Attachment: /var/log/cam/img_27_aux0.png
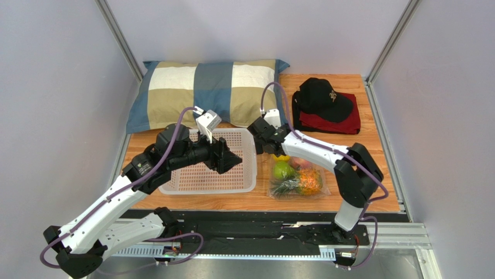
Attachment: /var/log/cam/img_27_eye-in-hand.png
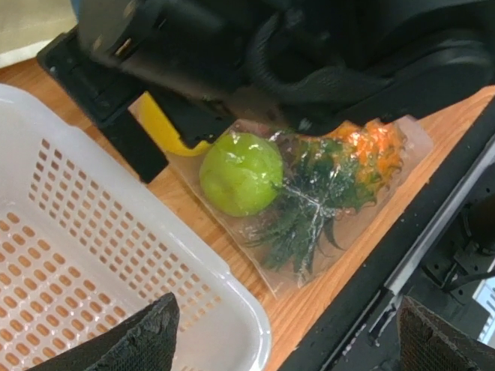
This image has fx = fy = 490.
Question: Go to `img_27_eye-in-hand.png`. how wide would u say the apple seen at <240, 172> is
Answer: Something like 6.9cm.

